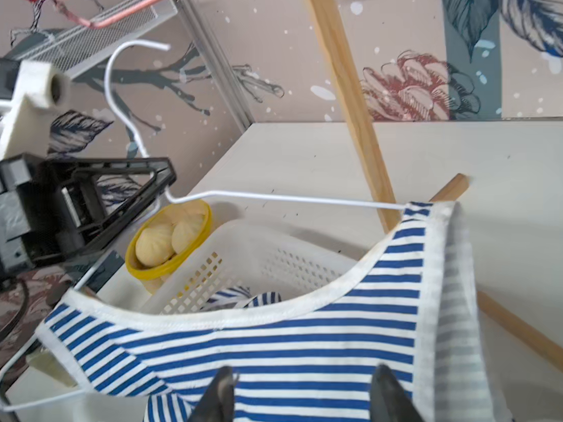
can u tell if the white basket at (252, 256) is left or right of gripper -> Left.
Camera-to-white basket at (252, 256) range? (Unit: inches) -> 17.7 in.
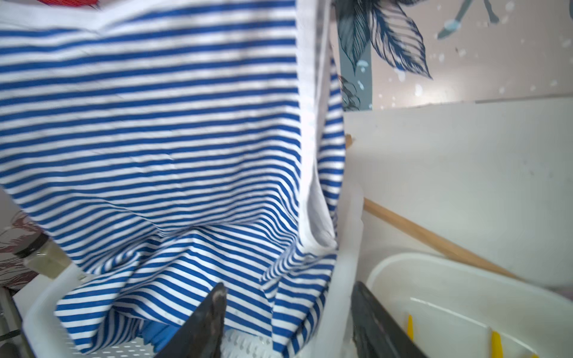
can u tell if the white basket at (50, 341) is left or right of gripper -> Left.
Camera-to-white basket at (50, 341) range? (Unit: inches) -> 7.8 in.
